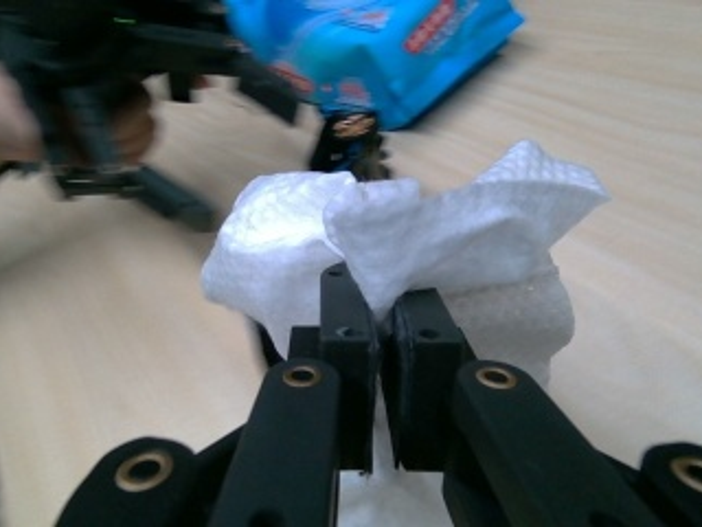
quick q: the spot at pixel <281, 141> under 0.8 metres from the cam?
(A) Yes (B) No
A

For my depth test, please say which of the crumpled white wet wipe at <406, 233> and the spot at pixel <1, 128> is the farther object.
(A) the spot at pixel <1, 128> (B) the crumpled white wet wipe at <406, 233>
A

the spot at pixel <551, 315> vs the spot at pixel <51, 400>, which is further away
(A) the spot at pixel <51, 400> (B) the spot at pixel <551, 315>
A

I need to know: is the spot at pixel <130, 86> nearer the camera than the spot at pixel <450, 119> is?
(A) No (B) Yes
B

Looking at this photo, what's the depth of the spot at pixel <66, 444>?
(A) 0.156 metres (B) 0.107 metres (C) 0.228 metres (D) 0.333 metres
C

